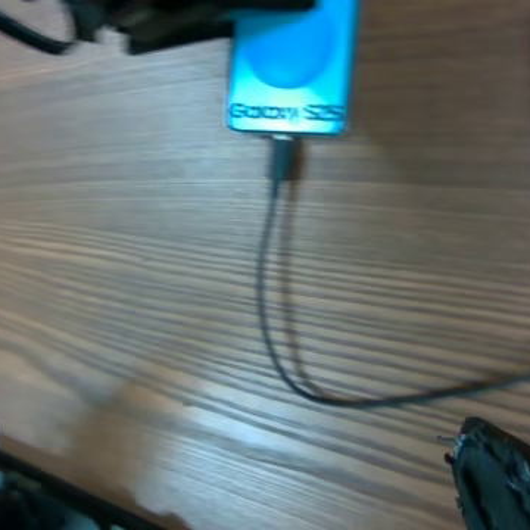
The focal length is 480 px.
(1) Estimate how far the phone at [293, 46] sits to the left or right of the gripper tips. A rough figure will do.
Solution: 0.04 meters to the right
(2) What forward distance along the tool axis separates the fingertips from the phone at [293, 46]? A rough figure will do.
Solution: 0.22 meters
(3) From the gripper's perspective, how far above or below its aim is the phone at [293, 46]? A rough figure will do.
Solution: 0.07 meters up
